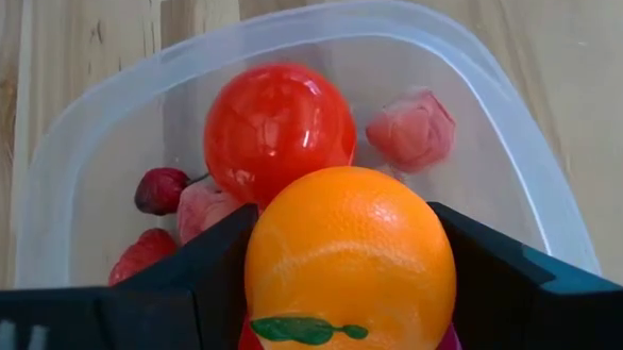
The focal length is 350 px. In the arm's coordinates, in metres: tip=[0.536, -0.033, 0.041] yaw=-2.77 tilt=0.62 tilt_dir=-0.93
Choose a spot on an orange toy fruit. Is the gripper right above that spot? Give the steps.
Orange toy fruit: pixel (350, 254)
Going straight down, the gripper lands at: (346, 219)
Gap right in the picture ≈ 0.004 m
Gap up in the picture ≈ -0.009 m
Picture right, in the arm's axes = (cos(yaw), sin(yaw)) = (cos(-2.77), sin(-2.77)) = (-0.932, -0.363)
Picture up, in the arm's axes = (-sin(yaw), cos(yaw)) = (0.363, -0.932)
Move = gap right · picture right + gap up · picture up = 0.004 · (-0.932, -0.363) + (-0.009) · (0.363, -0.932) = (-0.007, 0.007) m
Goal = tip + move = (0.536, -0.033) + (-0.007, 0.007) = (0.529, -0.026) m
Length of the move = √((-0.007)² + 0.007²) = 0.010 m
Lined up (within 0.02 m)? 0.010 < 0.02, so yes
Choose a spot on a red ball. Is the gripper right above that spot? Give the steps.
Red ball: pixel (278, 127)
Going straight down, the gripper lands at: (346, 219)
Gap right in the picture ≈ -0.019 m
Gap up in the picture ≈ 0.027 m
Picture right, in the arm's axes = (cos(yaw), sin(yaw)) = (cos(-2.77), sin(-2.77)) = (-0.932, -0.363)
Picture up, in the arm's axes = (-sin(yaw), cos(yaw)) = (0.363, -0.932)
Move = gap right · picture right + gap up · picture up = -0.019 · (-0.932, -0.363) + 0.027 · (0.363, -0.932) = (0.028, -0.018) m
Goal = tip + move = (0.536, -0.033) + (0.028, -0.018) = (0.564, -0.051) m
Length of the move = √(0.028² + (-0.018)²) = 0.033 m
Lined up (within 0.02 m)? 0.033 ≥ 0.02, so no
